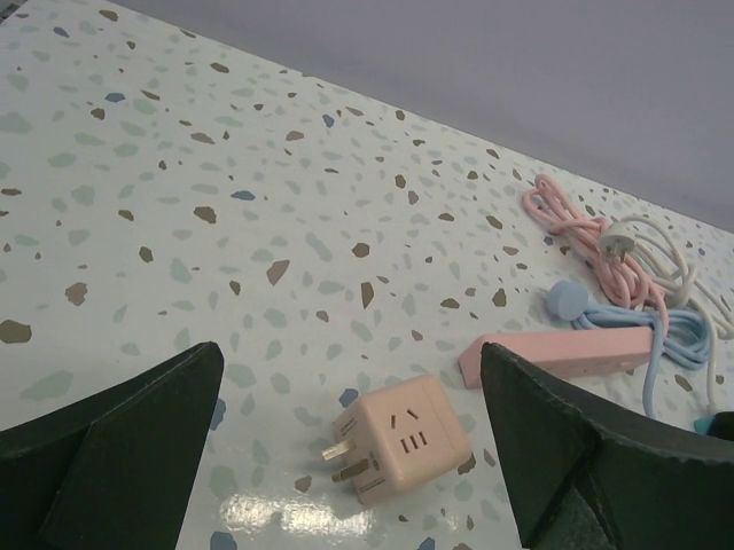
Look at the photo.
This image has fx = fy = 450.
(1) After swapping the pink power strip with the plug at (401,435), is the plug on the left or right side of the pink power strip, as seen by the camera?
Solution: Right
(2) Which side of the pink power strip would you tap to send it away from the middle of the picture, left or right?
Solution: Left
